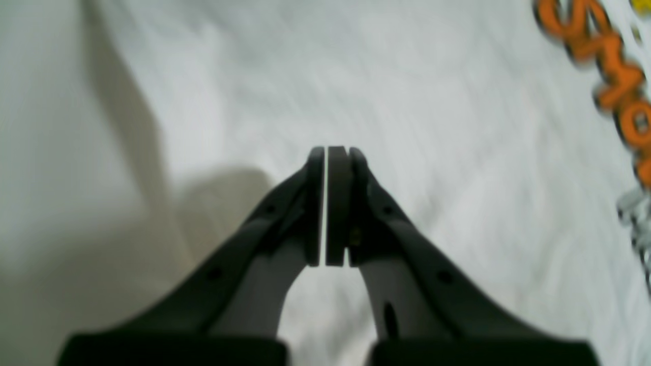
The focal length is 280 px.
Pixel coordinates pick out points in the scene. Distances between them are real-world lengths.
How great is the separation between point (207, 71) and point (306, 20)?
0.064 metres

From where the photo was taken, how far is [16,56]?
15.1cm

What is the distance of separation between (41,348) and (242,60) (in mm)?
177

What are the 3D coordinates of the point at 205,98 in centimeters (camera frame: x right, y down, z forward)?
(-6.8, -4.8, 15.1)

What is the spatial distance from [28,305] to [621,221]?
31.7 cm

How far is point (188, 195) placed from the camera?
0.144 metres

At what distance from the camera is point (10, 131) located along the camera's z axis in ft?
0.476

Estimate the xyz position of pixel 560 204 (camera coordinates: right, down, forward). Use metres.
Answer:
(0.128, 0.010, 0.153)

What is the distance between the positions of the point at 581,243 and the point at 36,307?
285mm

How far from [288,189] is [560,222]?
0.153 metres

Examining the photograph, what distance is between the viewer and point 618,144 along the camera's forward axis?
0.161 meters

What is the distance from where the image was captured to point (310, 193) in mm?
97

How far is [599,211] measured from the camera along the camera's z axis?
0.503 ft

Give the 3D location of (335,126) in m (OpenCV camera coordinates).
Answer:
(0.003, -0.033, 0.153)

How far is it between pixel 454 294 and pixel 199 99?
0.498 feet

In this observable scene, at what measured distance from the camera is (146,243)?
140 mm

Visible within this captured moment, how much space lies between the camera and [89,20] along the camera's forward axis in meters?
0.156

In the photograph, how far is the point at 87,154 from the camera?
14.4cm
